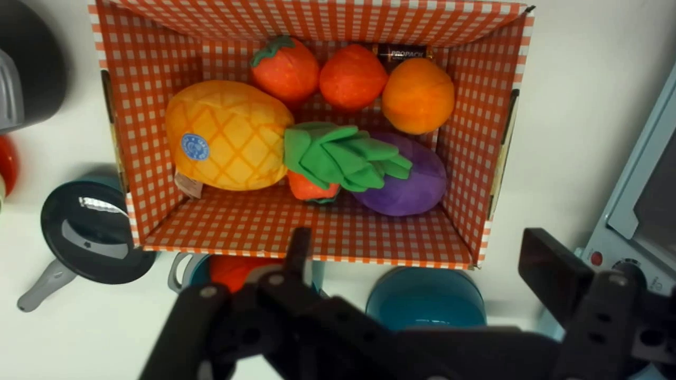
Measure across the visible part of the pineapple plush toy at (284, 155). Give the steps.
Real size ≈ 15.9 cm
Edges: (166, 112), (373, 188)
Size in the image = √((373 − 166)² + (188 − 112)²) = 221 px
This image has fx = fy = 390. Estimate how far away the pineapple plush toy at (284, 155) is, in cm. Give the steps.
Depth = focal length × real size ÷ size in the image = 390 × 15.9 ÷ 221 = 28.1 cm
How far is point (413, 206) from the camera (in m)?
0.300
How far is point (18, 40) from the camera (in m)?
0.292
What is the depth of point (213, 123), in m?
0.264
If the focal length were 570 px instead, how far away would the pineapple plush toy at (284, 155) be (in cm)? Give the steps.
Depth = focal length × real size ÷ size in the image = 570 × 15.9 ÷ 221 = 41.0 cm
